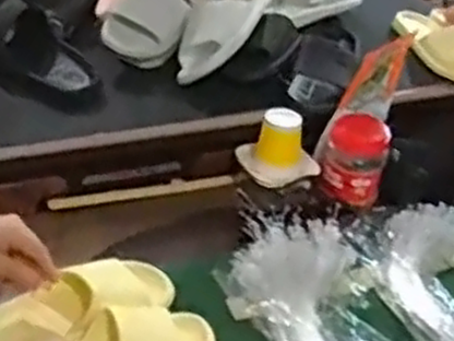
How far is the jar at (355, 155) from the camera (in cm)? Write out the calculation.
Edges: (367, 114), (343, 204)
True size ≈ 13.9 cm
Size in pixels = √((367 − 343)² + (204 − 114)²) = 93 px
Focal length ≈ 820 px
Depth = focal length × true size / size in pixels = 820 × 13.9 / 93 = 122.6 cm
